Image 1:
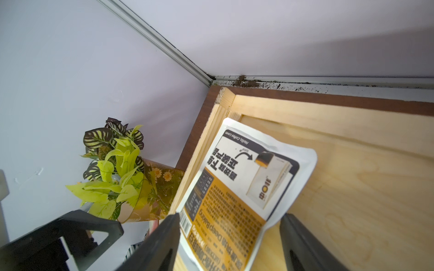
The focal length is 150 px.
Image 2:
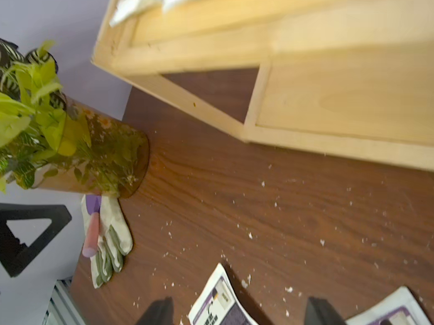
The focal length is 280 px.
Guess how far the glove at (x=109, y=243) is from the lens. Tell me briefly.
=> 23.0 in or so.
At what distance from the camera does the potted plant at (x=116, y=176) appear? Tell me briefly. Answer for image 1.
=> Depth: 14.4 in.
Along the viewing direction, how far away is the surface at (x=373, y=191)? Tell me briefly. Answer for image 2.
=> The depth is 11.4 in.
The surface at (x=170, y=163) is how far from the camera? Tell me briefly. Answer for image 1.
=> That's 26.2 in.
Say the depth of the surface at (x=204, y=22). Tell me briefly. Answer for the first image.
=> It's roughly 14.1 in from the lens.
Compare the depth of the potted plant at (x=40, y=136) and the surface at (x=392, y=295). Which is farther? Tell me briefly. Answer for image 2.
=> The potted plant at (x=40, y=136) lies farther out.
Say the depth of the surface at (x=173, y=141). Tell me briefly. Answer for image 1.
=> Maybe 25.6 in.
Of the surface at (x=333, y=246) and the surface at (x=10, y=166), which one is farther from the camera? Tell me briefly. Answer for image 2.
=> The surface at (x=10, y=166), I'd say.
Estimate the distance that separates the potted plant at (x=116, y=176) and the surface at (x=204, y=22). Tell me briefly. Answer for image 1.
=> About 15.5 in, straight-line.
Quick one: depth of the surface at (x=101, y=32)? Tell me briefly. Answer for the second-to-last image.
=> Somewhere near 17.9 in.
